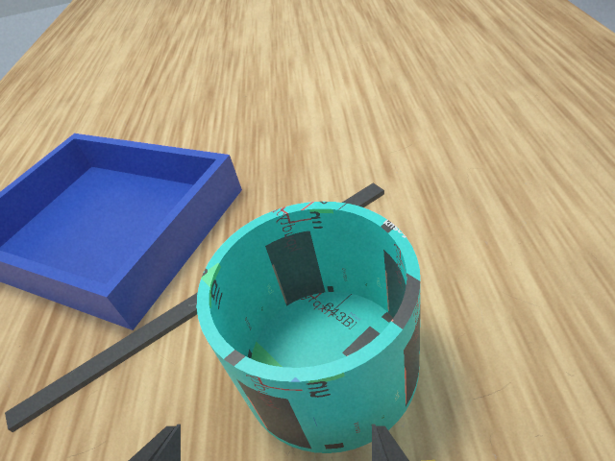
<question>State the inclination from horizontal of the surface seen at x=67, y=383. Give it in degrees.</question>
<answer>1</answer>
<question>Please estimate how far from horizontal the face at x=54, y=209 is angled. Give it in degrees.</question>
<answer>0</answer>
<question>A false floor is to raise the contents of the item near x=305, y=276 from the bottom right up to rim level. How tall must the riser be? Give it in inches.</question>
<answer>2</answer>
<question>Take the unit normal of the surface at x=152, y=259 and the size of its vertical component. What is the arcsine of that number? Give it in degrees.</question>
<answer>0</answer>
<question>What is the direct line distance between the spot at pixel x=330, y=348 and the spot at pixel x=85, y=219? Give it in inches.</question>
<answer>8</answer>
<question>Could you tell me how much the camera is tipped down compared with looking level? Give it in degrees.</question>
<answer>44</answer>
